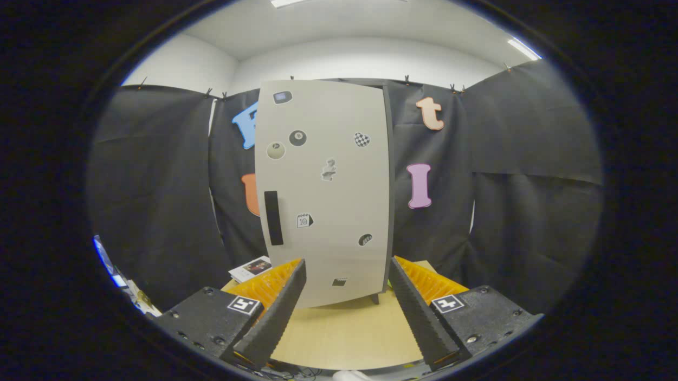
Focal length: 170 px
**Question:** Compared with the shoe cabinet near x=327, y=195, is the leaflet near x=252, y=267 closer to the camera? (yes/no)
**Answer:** No.

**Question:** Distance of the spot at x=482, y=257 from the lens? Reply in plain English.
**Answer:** 776 millimetres.

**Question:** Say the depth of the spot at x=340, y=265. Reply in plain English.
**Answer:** Somewhere near 495 millimetres.

